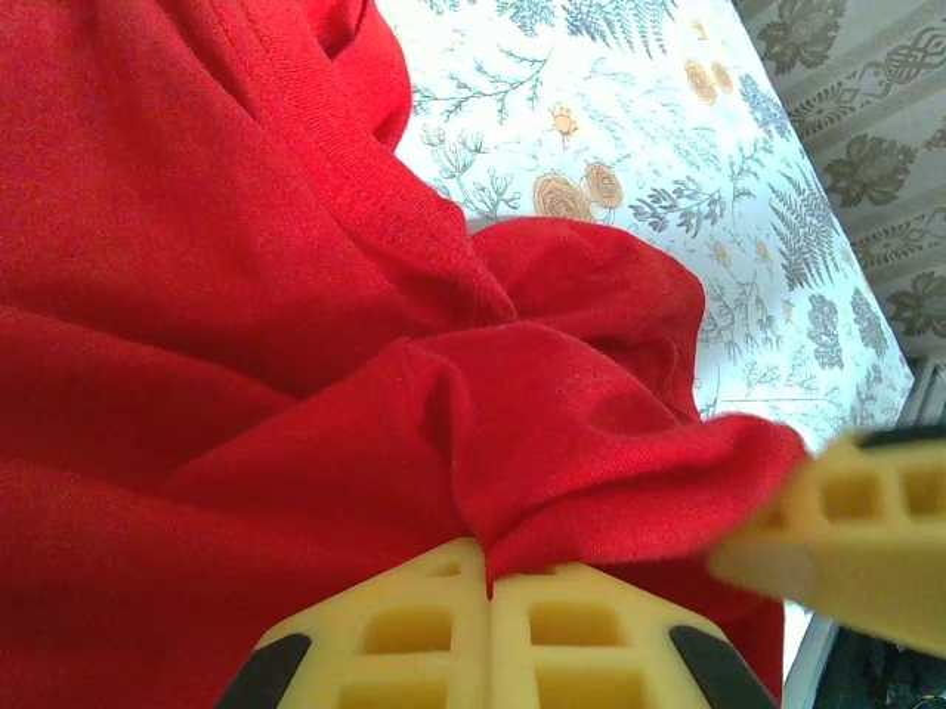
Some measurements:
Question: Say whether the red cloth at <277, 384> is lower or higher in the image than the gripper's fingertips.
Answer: higher

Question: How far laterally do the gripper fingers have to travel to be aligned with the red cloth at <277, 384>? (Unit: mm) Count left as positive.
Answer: 51

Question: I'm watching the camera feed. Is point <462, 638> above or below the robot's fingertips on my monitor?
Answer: below

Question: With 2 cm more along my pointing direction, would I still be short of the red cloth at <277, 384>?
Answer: yep

